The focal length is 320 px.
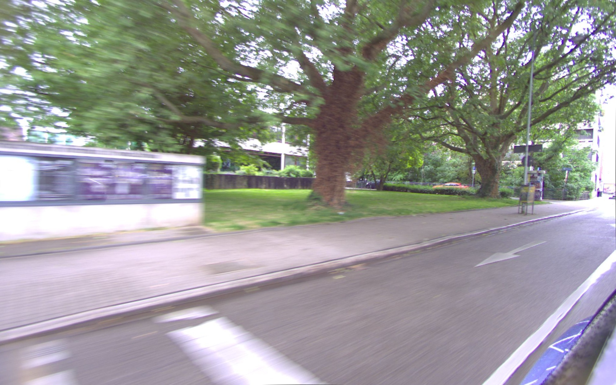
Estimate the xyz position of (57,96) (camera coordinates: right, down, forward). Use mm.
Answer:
(-8107, -2923, 10499)

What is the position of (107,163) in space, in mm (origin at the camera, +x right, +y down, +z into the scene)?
(-4354, -540, 7077)

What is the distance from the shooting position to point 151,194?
769cm

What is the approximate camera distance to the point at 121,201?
23.5 ft

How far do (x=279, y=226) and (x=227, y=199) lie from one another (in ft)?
30.3

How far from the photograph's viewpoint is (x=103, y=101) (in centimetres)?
816

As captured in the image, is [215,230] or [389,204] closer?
[215,230]

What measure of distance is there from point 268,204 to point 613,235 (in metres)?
12.3

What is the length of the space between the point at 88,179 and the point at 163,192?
1569 millimetres

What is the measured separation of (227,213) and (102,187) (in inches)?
161

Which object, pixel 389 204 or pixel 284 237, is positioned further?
pixel 389 204

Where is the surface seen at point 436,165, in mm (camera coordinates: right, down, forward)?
(19773, -3410, 47367)

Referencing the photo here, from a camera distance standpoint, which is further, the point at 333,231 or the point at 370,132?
the point at 370,132

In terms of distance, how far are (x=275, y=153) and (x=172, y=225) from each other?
4010 cm

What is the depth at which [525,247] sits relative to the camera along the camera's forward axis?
8.17m

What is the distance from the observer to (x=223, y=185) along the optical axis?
27372mm

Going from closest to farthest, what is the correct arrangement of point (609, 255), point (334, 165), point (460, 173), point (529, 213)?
point (609, 255), point (334, 165), point (529, 213), point (460, 173)

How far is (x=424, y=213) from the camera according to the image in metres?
13.8

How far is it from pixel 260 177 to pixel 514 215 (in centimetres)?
2100

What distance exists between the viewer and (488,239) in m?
9.42

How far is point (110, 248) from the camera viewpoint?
6.09 metres

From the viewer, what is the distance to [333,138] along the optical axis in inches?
503

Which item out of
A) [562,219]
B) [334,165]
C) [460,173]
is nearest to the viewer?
[334,165]
